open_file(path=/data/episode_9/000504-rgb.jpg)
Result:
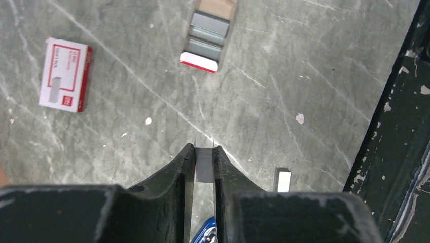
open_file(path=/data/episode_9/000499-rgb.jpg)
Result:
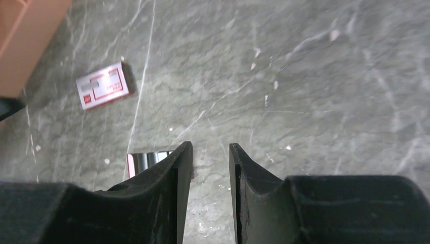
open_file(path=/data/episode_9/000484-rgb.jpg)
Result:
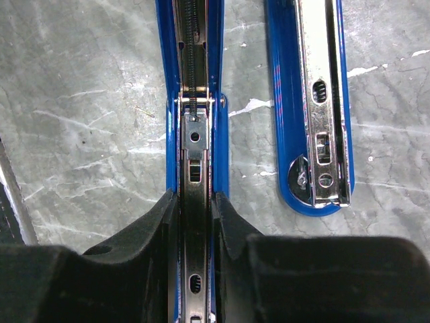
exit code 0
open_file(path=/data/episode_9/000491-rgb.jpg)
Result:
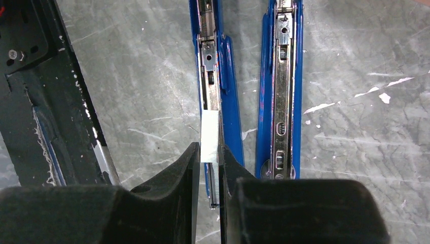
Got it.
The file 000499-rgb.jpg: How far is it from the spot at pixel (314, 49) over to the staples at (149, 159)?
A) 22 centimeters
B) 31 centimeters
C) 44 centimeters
A)
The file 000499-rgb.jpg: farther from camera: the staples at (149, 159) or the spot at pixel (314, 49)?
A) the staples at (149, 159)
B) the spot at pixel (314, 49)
A)
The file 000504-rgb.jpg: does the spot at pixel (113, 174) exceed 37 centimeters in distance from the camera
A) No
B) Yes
A)
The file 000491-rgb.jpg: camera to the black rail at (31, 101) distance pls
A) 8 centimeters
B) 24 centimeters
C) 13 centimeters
B)
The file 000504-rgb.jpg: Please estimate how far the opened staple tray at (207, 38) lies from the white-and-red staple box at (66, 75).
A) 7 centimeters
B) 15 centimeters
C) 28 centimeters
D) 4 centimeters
B)
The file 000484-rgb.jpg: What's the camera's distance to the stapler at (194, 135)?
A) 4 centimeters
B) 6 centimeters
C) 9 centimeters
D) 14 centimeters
D)
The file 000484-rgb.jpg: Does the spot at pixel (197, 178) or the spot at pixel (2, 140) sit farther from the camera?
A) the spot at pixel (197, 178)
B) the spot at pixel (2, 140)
B)
